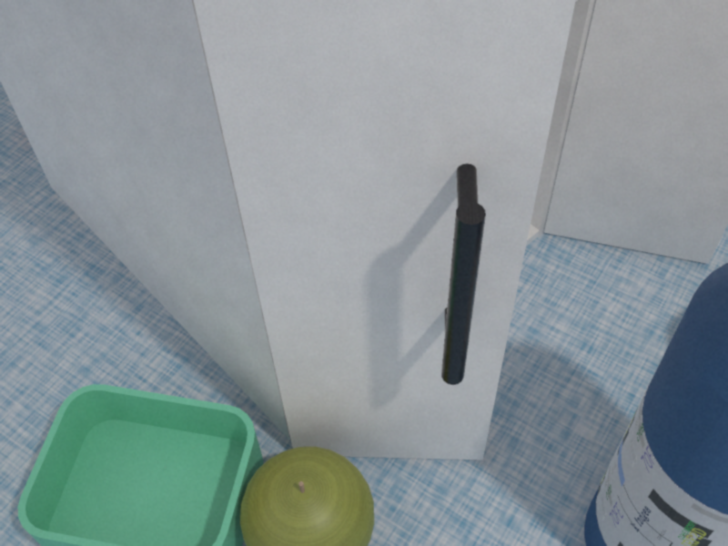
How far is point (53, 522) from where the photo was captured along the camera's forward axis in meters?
0.55

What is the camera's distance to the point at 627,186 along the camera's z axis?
23.91 inches

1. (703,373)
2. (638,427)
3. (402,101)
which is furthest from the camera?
(638,427)

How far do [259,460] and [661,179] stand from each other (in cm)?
32.8

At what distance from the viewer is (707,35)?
1.628 ft

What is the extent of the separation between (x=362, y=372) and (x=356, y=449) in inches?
3.98

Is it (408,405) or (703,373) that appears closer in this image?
(703,373)

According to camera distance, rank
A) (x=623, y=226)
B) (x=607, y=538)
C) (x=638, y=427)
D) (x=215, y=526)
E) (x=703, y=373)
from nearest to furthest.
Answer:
1. (x=703, y=373)
2. (x=638, y=427)
3. (x=607, y=538)
4. (x=215, y=526)
5. (x=623, y=226)

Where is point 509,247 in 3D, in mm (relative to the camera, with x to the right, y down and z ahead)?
(63, -11, 380)

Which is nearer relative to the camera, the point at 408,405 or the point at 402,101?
the point at 402,101

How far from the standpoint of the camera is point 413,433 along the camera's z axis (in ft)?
1.75

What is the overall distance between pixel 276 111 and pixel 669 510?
0.26 m

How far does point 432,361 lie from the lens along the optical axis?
463 mm

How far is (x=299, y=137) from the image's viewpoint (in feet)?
1.08

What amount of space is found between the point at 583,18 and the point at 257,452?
0.33 m

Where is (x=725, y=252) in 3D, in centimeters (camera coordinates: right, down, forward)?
(27.3, -1.5, 65.8)

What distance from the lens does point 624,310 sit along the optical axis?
630 mm

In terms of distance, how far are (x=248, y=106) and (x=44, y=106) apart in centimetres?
29.9

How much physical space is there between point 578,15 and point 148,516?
15.79 inches

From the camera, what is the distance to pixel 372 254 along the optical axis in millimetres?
388

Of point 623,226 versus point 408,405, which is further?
point 623,226

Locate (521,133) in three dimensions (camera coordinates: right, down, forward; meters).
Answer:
(0.059, -0.052, 0.324)

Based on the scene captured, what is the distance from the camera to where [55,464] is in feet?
1.78
